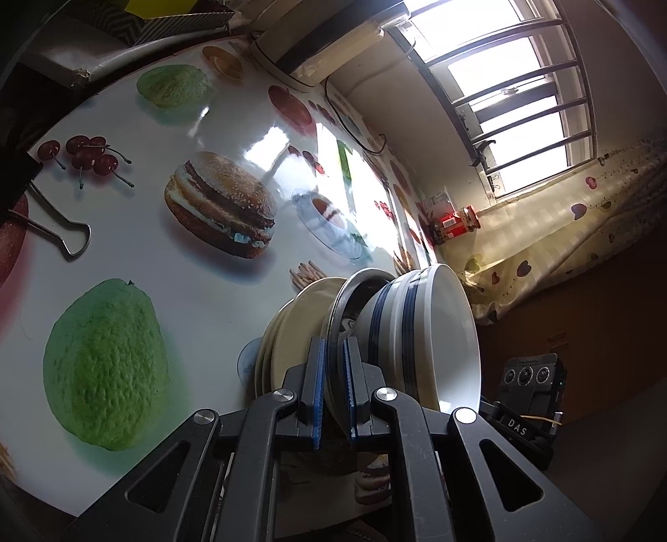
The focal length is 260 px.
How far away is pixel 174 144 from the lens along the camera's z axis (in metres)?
0.15

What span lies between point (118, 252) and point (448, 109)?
756 millimetres

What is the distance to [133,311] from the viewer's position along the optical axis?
10.7 cm

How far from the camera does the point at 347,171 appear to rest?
0.36 meters

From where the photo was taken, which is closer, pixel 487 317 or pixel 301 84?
pixel 301 84

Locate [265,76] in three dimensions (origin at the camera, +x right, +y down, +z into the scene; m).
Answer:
(-0.095, -0.294, 0.275)

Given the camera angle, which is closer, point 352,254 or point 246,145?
point 246,145

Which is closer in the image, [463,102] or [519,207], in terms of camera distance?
[463,102]

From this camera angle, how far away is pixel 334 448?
0.14 meters

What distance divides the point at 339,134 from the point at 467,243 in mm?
590

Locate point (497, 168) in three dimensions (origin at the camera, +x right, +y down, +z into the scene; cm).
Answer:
(55.9, -37.5, 67.2)

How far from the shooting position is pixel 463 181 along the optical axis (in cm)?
72.9

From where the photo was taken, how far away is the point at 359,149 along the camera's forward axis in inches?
17.16

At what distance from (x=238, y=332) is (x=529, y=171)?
1.01 m

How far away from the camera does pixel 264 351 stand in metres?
0.14

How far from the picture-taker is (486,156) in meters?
0.69

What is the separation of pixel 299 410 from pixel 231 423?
22mm

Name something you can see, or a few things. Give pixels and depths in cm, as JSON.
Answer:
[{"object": "metal bowl", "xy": [340, 329], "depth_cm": 13.7}]
